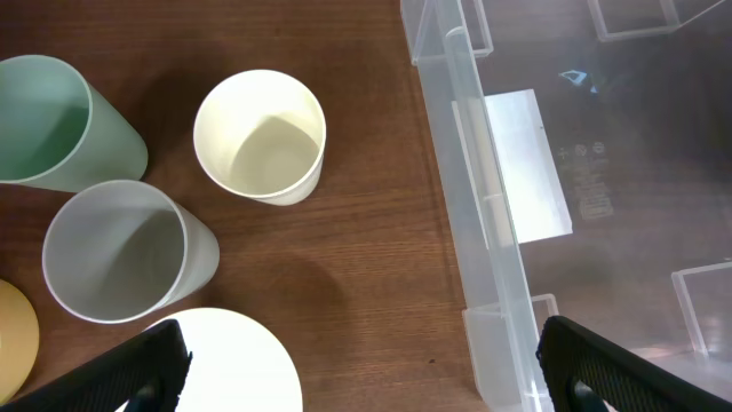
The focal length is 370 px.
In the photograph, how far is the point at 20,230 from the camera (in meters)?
0.280

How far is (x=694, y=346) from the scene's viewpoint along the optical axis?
279mm

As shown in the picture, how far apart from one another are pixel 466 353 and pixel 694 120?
0.913ft

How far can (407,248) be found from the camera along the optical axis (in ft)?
0.941

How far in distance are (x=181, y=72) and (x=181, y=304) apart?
0.189 meters

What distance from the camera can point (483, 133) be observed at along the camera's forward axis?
0.527 feet

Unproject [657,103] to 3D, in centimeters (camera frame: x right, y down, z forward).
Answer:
(24.9, -8.9, 31.6)

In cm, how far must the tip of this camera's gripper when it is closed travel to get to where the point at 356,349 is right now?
19.0

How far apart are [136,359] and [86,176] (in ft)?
0.684

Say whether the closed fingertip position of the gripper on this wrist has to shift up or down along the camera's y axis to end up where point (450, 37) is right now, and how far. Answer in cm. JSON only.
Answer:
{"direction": "up", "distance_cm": 11.5}

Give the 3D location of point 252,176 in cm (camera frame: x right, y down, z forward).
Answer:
(-8.8, -2.3, 28.3)

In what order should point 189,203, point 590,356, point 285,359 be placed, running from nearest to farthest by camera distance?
point 590,356
point 285,359
point 189,203

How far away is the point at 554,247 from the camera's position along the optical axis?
289mm

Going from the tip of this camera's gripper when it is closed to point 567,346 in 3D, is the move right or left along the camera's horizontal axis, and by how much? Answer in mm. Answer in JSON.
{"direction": "right", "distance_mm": 47}

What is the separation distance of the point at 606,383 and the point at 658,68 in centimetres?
36.2

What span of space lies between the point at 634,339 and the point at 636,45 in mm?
251

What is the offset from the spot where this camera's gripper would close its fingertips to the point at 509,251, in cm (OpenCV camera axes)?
(5.9, -1.6, 5.7)

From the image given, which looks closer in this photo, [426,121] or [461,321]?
[461,321]

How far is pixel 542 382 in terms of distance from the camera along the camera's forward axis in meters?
0.140

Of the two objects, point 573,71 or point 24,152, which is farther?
point 573,71

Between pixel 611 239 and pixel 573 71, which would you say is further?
pixel 573 71

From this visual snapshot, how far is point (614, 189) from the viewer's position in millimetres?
299

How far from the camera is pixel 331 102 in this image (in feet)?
1.010

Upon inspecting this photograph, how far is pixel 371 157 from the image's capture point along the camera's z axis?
0.300 metres

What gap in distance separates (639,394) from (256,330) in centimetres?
21.0

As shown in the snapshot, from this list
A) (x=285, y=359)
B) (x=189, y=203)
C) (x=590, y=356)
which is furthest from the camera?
(x=189, y=203)

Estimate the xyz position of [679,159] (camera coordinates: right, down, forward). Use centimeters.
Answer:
(26.1, -4.0, 30.7)
